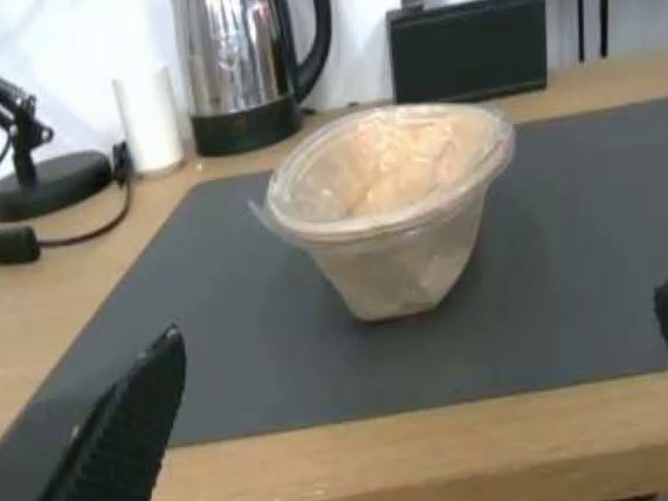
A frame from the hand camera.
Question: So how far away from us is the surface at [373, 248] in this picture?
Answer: About 29 cm.

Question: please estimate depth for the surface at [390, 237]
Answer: About 28 cm.

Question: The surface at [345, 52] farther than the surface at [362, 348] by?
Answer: About 52 cm.

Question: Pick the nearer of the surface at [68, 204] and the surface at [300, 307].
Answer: The surface at [300, 307].

